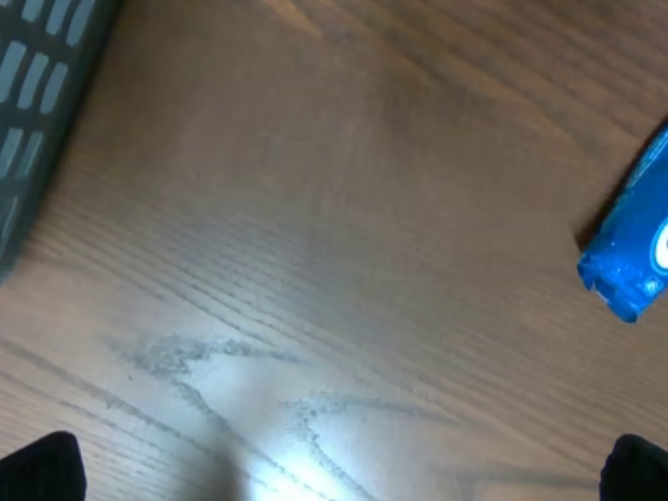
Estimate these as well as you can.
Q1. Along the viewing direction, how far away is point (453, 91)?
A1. about 32.3 cm

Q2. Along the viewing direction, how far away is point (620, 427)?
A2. about 33.9 cm

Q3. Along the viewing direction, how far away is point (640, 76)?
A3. about 31.9 cm

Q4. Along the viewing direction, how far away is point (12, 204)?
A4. about 29.0 cm

